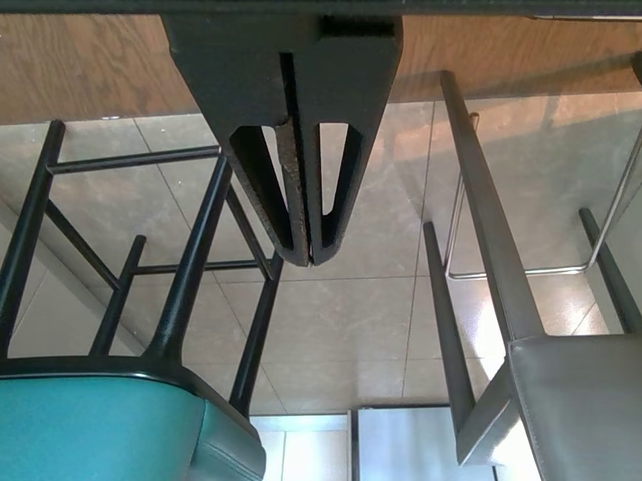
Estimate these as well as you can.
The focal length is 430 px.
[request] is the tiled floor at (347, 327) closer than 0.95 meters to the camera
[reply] Nope.
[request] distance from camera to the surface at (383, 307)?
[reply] It's 1.46 meters away.
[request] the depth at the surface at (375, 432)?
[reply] Approximately 2.09 meters.
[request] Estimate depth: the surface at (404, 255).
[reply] Maybe 1.23 meters.
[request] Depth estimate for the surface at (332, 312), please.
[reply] I'd estimate 1.49 meters.
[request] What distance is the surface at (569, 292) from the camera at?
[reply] It's roughly 1.34 meters from the lens.
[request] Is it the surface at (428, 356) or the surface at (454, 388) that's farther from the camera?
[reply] My answer is the surface at (428, 356).
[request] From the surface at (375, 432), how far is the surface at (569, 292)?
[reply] About 1.20 meters.
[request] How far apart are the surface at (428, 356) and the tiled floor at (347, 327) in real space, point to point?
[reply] About 0.43 meters, straight-line.
